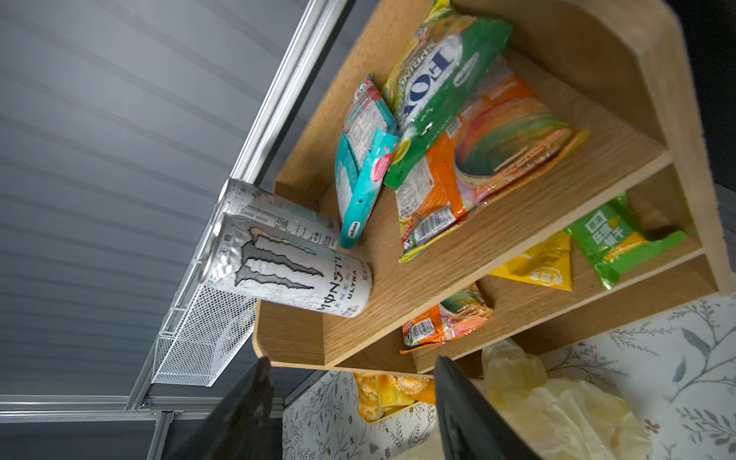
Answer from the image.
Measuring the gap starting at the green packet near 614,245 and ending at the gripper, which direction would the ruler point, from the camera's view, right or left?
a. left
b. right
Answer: a
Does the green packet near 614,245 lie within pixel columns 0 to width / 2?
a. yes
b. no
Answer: b
